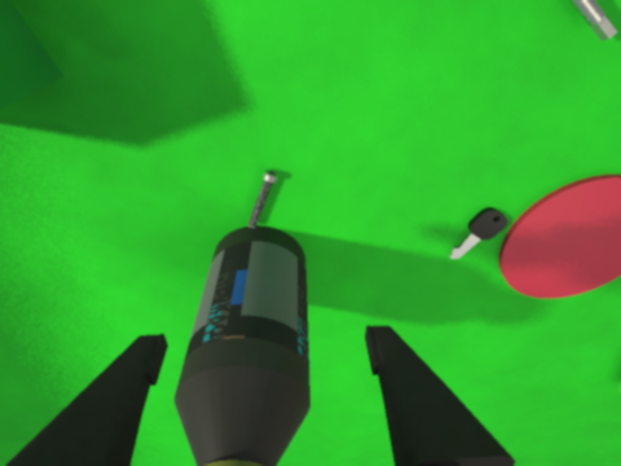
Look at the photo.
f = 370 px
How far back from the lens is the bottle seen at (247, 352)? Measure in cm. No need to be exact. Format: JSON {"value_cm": 15}
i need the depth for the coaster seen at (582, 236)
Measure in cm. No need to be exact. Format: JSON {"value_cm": 22}
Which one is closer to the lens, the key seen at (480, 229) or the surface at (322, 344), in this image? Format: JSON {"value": "key seen at (480, 229)"}
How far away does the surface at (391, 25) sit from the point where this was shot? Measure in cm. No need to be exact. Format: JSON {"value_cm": 16}
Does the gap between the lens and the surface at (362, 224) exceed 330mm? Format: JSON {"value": false}
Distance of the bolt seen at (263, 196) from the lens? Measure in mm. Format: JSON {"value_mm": 196}
